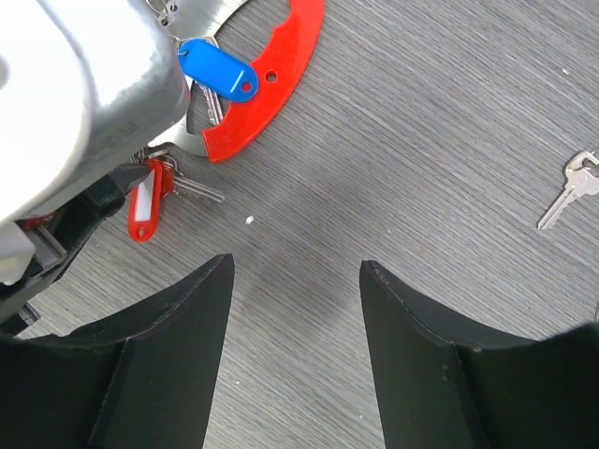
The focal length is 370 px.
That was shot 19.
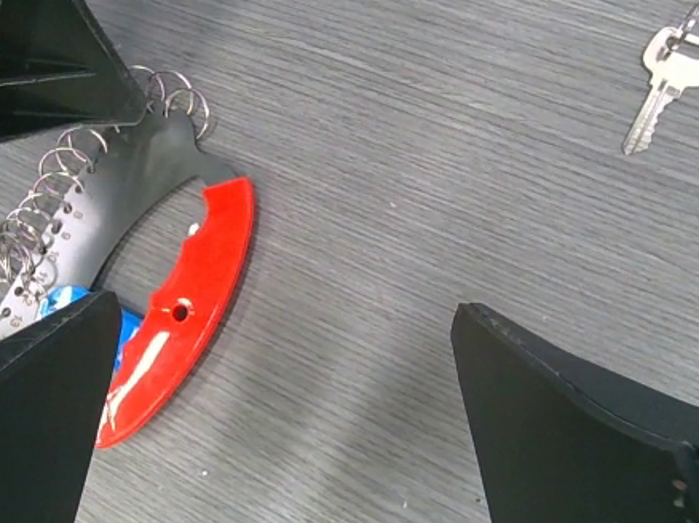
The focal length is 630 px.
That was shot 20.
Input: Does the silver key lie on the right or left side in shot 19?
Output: right
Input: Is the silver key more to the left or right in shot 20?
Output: right
